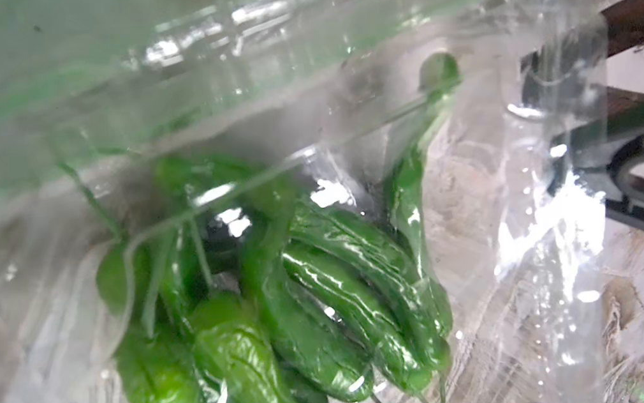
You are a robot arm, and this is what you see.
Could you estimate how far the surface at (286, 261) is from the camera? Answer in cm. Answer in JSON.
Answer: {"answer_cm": 12.4}
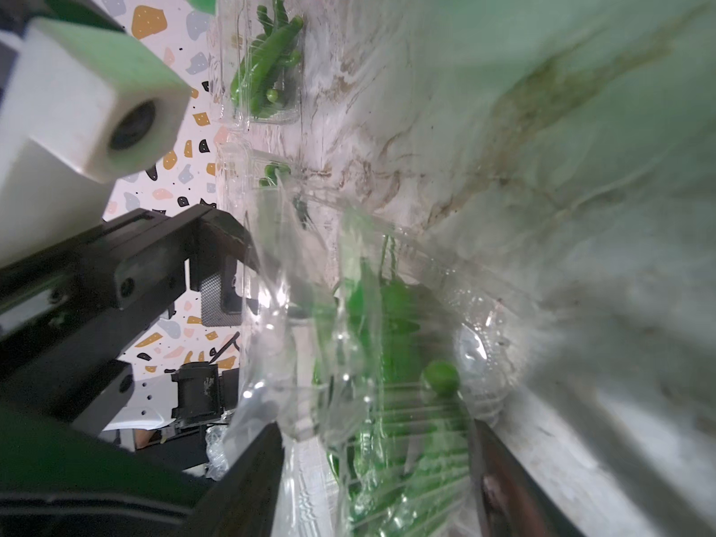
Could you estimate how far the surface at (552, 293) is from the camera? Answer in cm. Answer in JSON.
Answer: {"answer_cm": 9.4}
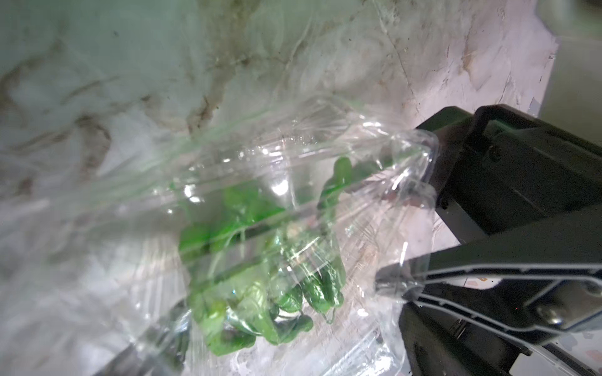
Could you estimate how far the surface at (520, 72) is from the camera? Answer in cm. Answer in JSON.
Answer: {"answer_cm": 28.0}
